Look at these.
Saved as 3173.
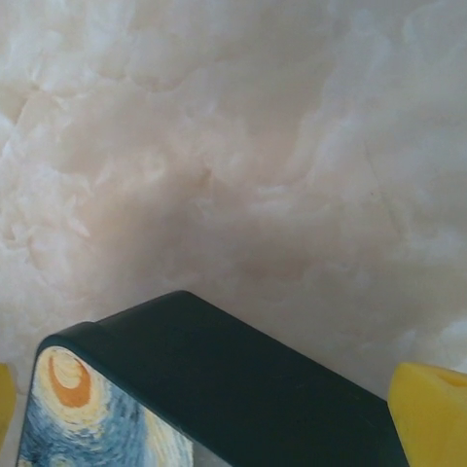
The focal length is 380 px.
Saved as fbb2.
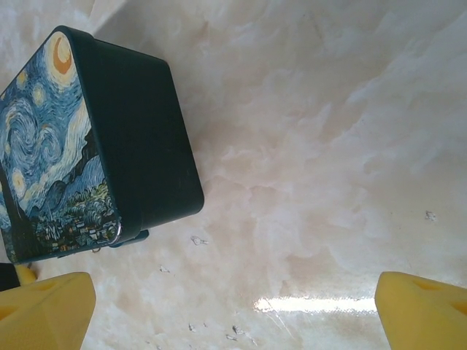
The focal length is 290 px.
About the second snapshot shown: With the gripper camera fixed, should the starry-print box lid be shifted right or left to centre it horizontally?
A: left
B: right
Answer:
B: right
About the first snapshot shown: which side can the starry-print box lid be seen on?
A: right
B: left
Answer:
B: left
